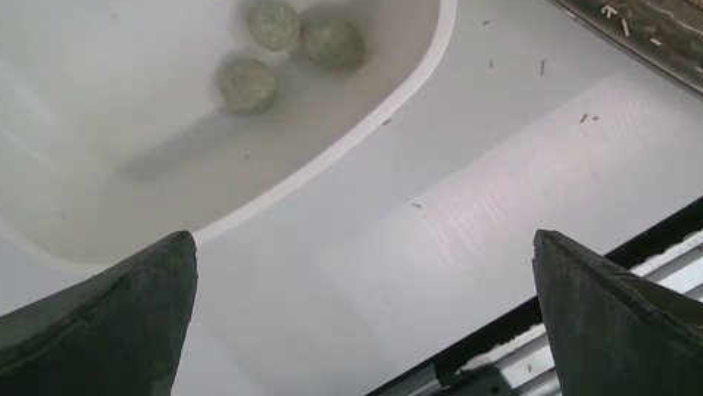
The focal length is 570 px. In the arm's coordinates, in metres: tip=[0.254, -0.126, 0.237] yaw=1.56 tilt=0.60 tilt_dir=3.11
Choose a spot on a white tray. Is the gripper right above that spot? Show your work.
White tray: at (65, 33)
Spot straight below the gripper: (363, 132)
Error right in the picture ≈ -0.179 m
Error up in the picture ≈ 0.049 m
Picture right, in the arm's axes = (cos(yaw), sin(yaw)) = (cos(1.56), sin(1.56)) = (0.011, 1.000)
Picture up, in the arm's axes = (-sin(yaw), cos(yaw)) = (-1.000, 0.011)
Move = error right × picture right + error up × picture up = -0.179 × (0.011, 1.000) + 0.049 × (-1.000, 0.011) = (-0.051, -0.178) m
Target = tip + move = (0.254, -0.126) + (-0.051, -0.178) = (0.203, -0.304) m
Distance to move = √((-0.051)² + (-0.178)²) = 0.185 m
Lined up (within 0.02 m)? 0.185 ≥ 0.02, so no
